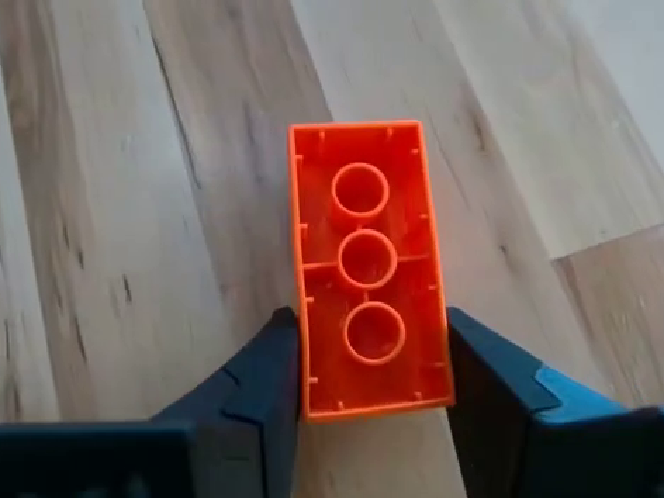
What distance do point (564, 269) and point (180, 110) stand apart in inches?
4.55

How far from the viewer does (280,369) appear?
0.075 metres

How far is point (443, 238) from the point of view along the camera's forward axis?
0.408 ft

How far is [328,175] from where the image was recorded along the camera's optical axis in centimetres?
10.5

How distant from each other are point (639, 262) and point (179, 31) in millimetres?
148

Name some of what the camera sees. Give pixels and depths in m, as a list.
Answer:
- orange block [369,287]: 0.093 m

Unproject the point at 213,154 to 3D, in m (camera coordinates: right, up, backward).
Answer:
(-0.033, 0.026, -0.126)

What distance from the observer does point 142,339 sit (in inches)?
4.40

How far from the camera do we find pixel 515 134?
13.5 centimetres

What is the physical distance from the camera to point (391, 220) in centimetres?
10.3

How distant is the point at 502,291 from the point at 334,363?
0.178ft

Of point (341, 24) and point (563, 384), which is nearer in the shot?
point (563, 384)

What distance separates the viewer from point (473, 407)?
0.080m

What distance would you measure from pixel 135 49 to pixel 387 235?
95mm

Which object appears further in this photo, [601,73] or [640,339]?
[601,73]

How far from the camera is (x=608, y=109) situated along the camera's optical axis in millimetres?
139

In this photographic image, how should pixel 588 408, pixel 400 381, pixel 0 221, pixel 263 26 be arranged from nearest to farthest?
1. pixel 588 408
2. pixel 400 381
3. pixel 0 221
4. pixel 263 26

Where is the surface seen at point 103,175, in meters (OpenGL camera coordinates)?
(-0.062, 0.020, -0.123)
